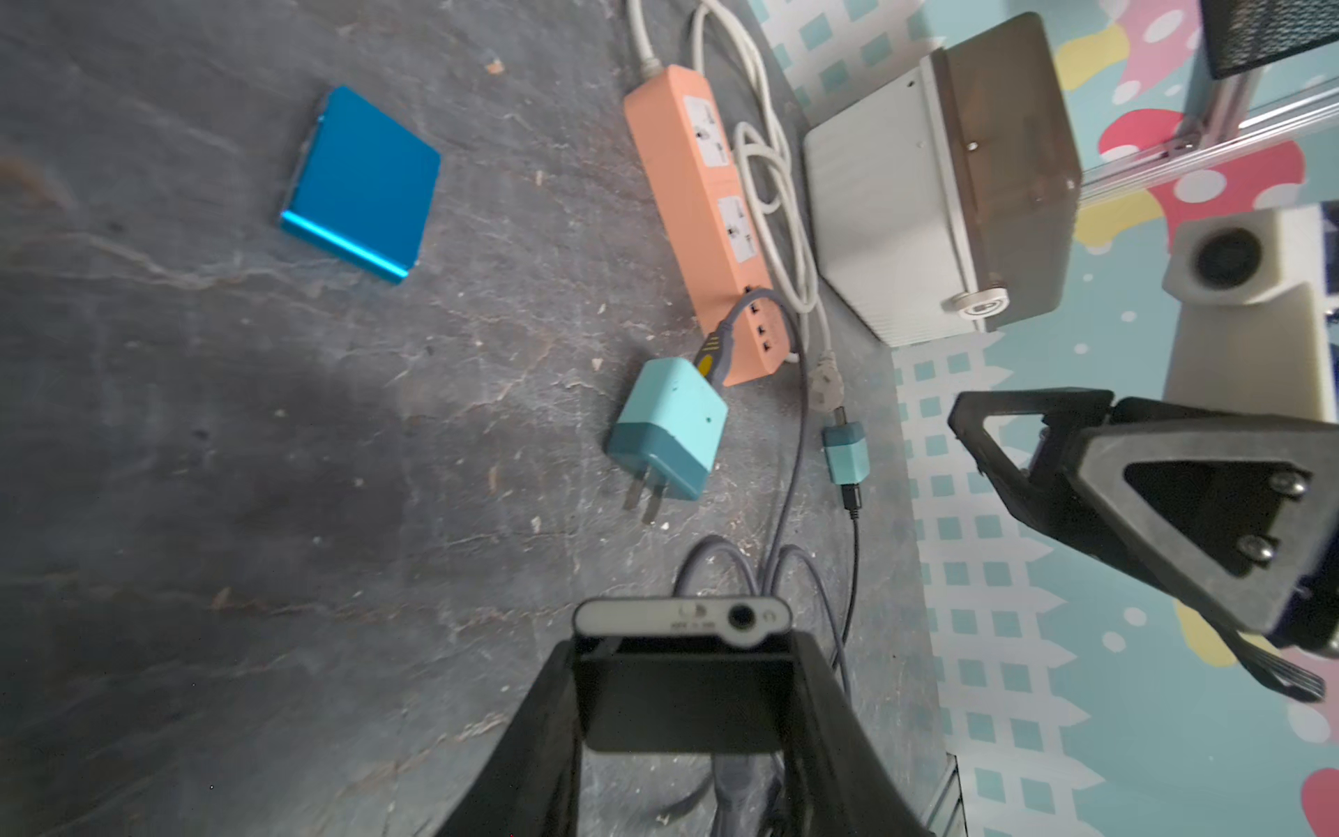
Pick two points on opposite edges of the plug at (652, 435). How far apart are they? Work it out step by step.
Real size ≈ 4.4 cm
Endpoints: (616, 421), (713, 460)
Size in the image = √((713 - 616)² + (460 - 421)²) = 105 px
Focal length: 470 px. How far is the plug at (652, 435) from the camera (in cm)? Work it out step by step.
Distance from the camera = focal length × real size / size in the image = 470 × 4.4 / 105 = 19.7 cm
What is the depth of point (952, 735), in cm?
63.3
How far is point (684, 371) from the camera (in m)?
0.193
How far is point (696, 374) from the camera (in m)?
0.198
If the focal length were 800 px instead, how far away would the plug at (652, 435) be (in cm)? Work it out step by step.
Distance from the camera = focal length × real size / size in the image = 800 × 4.4 / 105 = 33.5 cm
